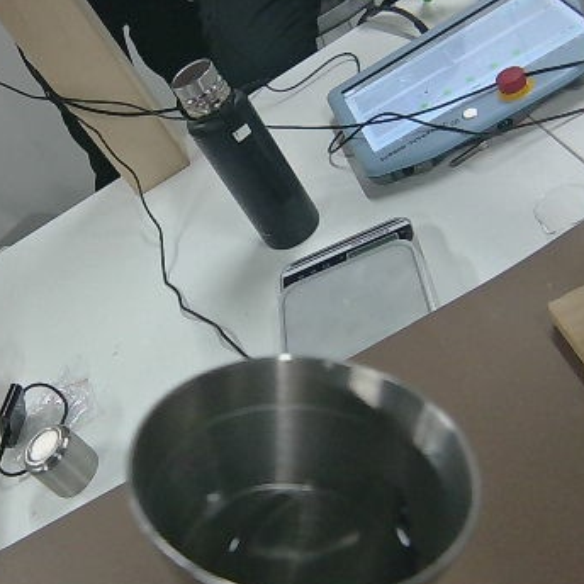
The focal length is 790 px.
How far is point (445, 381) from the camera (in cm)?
52.3
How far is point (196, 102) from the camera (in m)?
0.788
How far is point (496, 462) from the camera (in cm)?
46.6
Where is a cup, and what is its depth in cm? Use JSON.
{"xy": [303, 505], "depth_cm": 23.7}
